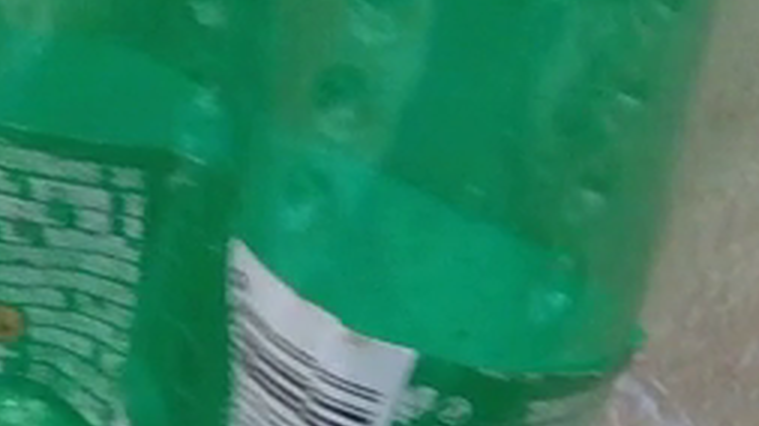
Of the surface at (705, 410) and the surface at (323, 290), the surface at (705, 410) is lower.
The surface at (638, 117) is 0.04 metres above the floor.
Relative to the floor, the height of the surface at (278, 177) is 0.04 metres.
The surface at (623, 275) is 0.03 metres above the floor.
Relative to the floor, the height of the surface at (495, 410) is 0.04 metres.
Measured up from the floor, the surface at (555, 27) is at 0.04 metres.
